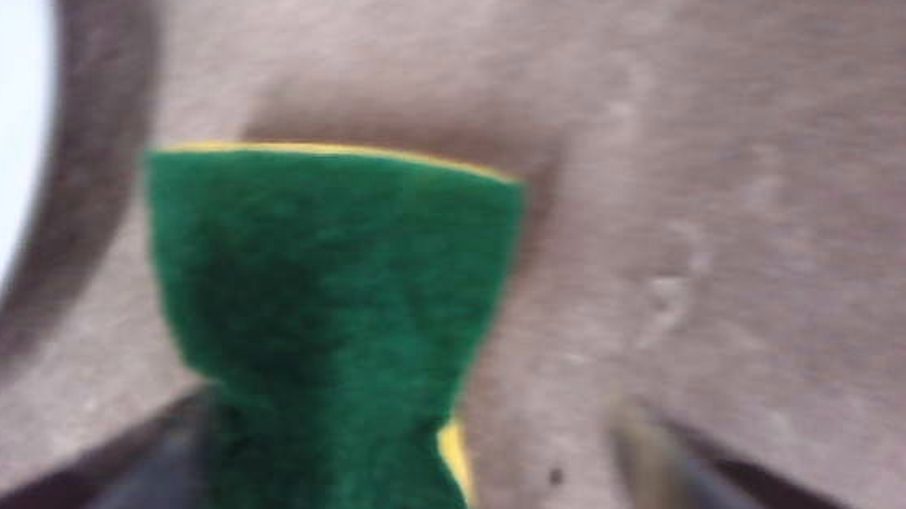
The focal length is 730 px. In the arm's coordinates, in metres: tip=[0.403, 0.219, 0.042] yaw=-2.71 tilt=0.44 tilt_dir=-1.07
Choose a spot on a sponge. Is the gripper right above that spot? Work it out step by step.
Sponge: pixel (330, 315)
Going straight down, the gripper lands at: (415, 403)
Error right in the picture ≈ -0.014 m
Error up in the picture ≈ 0.017 m
Picture right, in the arm's axes = (cos(yaw), sin(yaw)) = (cos(-2.71), sin(-2.71)) = (-0.908, -0.418)
Picture up, in the arm's axes = (-sin(yaw), cos(yaw)) = (0.418, -0.908)
Move = error right × picture right + error up × picture up = -0.014 × (-0.908, -0.418) + 0.017 × (0.418, -0.908) = (0.020, -0.010) m
Goal = tip + move = (0.403, 0.219) + (0.020, -0.010) = (0.423, 0.209) m
Distance to move = √(0.020² + (-0.010)²) = 0.022 m
Lined up (within 0.02 m)? 0.022 ≥ 0.02, so no
